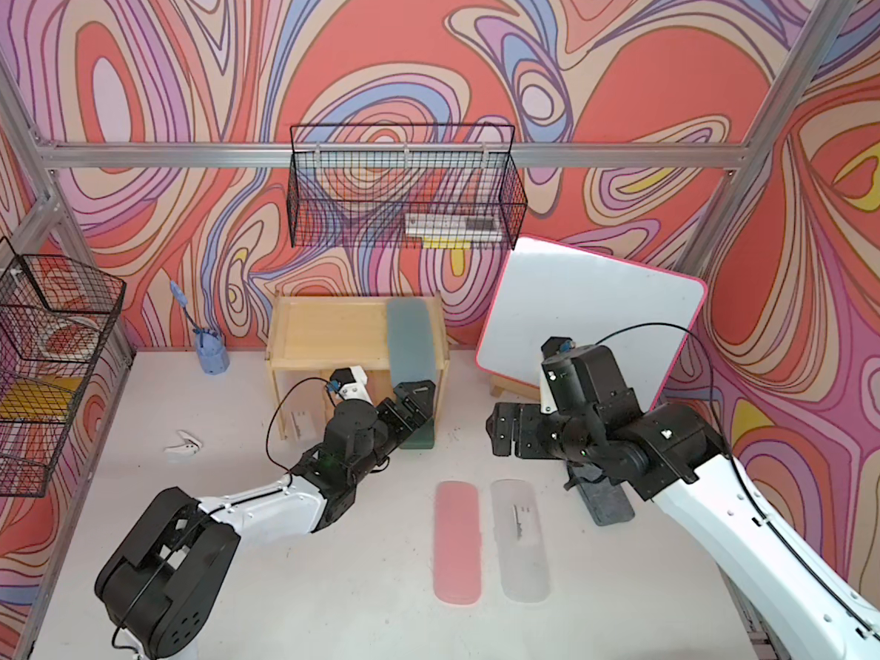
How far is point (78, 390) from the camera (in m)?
0.75
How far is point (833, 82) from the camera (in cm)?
77.3
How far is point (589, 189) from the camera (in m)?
0.99
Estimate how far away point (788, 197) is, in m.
0.84
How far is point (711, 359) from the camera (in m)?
1.03
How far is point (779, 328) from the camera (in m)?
0.86
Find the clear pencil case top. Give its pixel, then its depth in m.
(522, 552), 0.924 m
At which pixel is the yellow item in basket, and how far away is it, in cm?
(41, 400), 73.2 cm
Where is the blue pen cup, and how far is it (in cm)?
(212, 346), 113.0 cm
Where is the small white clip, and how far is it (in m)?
(190, 445), 1.044 m
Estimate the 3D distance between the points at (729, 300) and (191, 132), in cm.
94.7
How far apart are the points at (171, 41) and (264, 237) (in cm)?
34.3
